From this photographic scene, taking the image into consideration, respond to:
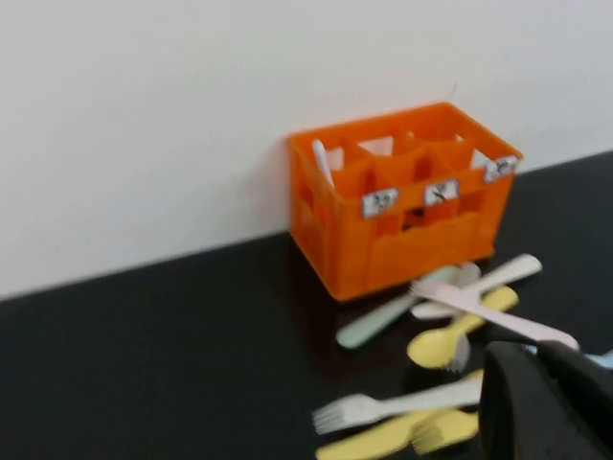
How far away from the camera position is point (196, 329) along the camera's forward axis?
1.794 ft

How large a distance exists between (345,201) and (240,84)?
0.156m

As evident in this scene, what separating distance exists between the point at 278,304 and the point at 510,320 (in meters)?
0.222

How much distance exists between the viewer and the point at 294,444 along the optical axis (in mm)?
455

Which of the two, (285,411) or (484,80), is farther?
(484,80)

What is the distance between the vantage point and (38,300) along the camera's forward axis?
0.578 meters

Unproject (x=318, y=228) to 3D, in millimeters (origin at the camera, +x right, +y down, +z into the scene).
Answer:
(15, -9, 567)

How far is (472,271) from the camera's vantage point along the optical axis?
612mm

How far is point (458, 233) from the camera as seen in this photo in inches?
23.12

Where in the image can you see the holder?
(401, 202)

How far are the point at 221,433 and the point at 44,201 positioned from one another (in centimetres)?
26.9

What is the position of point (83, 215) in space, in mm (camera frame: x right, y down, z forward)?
(-212, -22, 562)

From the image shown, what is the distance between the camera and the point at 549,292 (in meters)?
0.603

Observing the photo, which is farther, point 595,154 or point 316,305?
point 595,154

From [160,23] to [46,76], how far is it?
10.4 cm

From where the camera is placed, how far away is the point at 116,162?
21.44 inches

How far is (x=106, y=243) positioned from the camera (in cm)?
58.9
